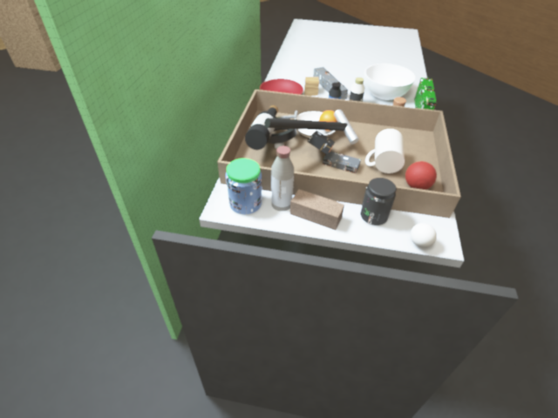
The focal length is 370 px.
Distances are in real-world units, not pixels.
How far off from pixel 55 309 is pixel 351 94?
143.5 centimetres

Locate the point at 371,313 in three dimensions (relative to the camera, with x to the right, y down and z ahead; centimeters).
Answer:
(18.2, 20.5, 72.7)

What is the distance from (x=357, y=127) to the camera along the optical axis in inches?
47.64

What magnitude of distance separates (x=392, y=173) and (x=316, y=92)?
1.587 ft

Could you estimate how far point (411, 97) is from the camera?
1.367m

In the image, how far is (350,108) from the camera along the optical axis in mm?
1202

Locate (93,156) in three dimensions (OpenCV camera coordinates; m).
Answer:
(-1.117, -0.318, 2.232)

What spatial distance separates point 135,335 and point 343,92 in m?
1.209

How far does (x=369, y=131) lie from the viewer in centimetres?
119.7

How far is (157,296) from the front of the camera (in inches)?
47.85

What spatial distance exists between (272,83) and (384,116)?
440 mm

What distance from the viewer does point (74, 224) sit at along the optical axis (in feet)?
6.045

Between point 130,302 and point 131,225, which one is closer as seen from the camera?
point 131,225

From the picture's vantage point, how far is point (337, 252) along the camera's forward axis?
174.6cm

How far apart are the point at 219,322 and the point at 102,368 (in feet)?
2.467

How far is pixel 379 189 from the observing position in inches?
33.31

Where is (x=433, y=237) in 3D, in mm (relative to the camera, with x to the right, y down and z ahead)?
(345, 63, 825)

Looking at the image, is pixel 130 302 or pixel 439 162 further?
pixel 130 302

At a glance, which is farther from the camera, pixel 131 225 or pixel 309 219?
pixel 131 225

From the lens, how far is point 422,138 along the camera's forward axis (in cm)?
117.4

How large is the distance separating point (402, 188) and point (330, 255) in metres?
0.884

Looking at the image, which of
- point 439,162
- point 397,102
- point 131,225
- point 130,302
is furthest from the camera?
point 130,302

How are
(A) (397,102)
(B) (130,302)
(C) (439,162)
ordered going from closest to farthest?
(C) (439,162) < (A) (397,102) < (B) (130,302)
